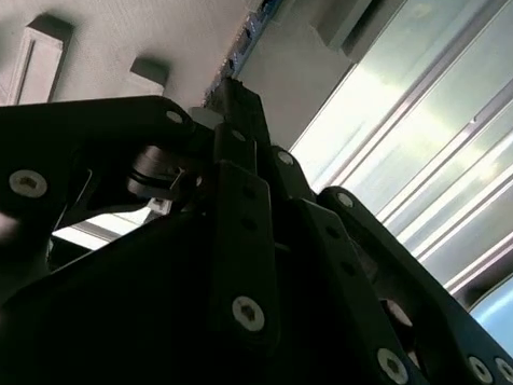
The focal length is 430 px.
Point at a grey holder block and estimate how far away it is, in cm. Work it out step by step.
Location: (46, 38)
Endpoints: (17, 56), (60, 70)
Span in pixels = sqrt((60 - 17)^2 + (70 - 56)^2) = 45 px
Physical span: about 1.9 cm
Depth = focal length * physical span / span in pixels = 430 * 1.9 / 45 = 18.2 cm
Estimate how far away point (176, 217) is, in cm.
9.0
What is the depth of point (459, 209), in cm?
24.8
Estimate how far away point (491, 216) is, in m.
0.25
